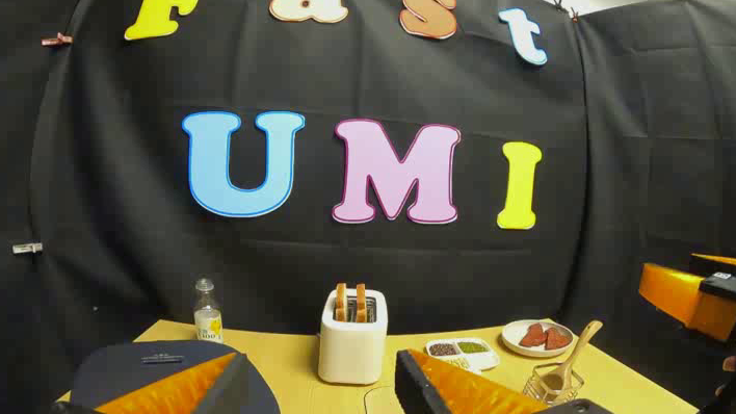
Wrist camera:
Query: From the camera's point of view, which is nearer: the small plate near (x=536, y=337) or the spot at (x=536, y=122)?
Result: small plate near (x=536, y=337)
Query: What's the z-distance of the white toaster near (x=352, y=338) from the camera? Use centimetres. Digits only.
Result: 55.3
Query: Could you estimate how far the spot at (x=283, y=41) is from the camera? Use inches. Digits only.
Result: 31.7
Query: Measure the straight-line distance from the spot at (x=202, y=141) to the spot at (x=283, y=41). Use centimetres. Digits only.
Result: 39.7
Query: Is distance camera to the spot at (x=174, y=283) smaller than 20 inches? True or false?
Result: false
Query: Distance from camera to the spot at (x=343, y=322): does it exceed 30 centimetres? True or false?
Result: true
